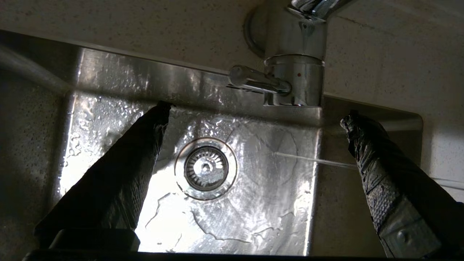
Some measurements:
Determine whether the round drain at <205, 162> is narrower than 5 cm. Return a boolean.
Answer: false
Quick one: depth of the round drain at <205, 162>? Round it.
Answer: about 44 cm
